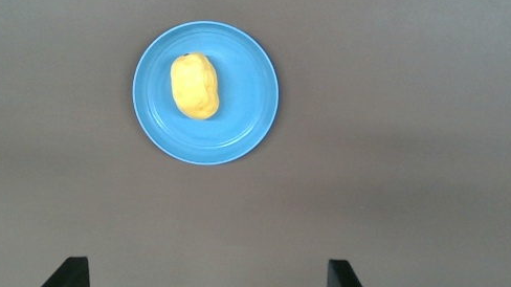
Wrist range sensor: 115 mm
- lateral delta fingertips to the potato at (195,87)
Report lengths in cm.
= left 4.3
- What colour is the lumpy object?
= The lumpy object is yellow.
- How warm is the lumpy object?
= I can't tell its temperature from a photo.
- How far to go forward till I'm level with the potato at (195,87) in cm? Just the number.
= 37.1
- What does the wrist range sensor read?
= The wrist range sensor reads 115 mm.
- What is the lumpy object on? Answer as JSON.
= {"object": "lumpy object", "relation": "on", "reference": "round plate"}
